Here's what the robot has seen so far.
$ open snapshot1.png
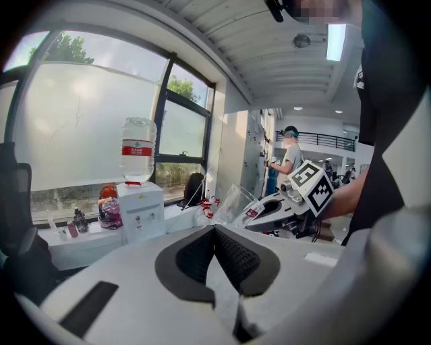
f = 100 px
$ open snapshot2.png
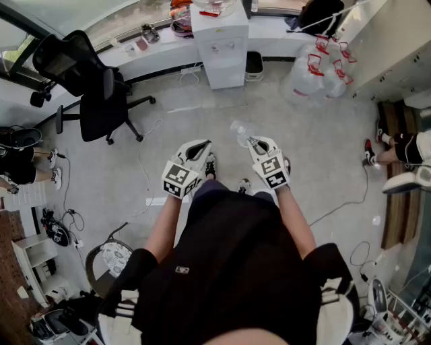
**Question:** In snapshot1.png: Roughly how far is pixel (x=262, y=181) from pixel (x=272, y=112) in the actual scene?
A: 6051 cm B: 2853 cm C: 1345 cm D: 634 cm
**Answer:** D

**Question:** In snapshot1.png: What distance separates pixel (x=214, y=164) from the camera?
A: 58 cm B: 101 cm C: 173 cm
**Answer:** C

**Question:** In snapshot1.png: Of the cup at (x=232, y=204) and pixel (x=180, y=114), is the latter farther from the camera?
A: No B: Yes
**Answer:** B

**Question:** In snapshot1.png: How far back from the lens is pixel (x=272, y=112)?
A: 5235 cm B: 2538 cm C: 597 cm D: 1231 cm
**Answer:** C

